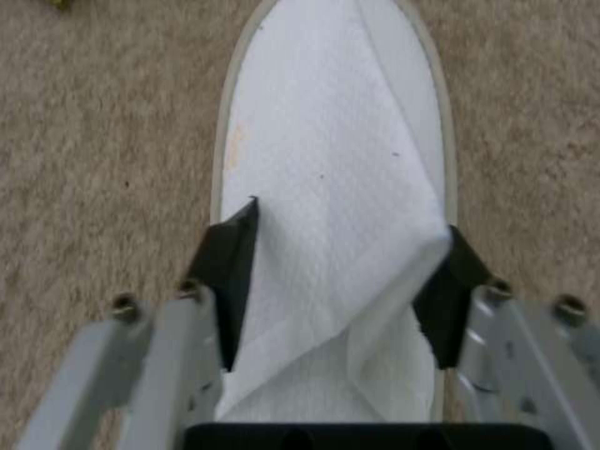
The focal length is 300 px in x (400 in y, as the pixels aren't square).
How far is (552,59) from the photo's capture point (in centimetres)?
13.5

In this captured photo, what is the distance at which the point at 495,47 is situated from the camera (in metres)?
0.137

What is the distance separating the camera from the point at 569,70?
0.440ft

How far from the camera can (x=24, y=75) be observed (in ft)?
0.468

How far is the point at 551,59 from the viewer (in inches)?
5.30
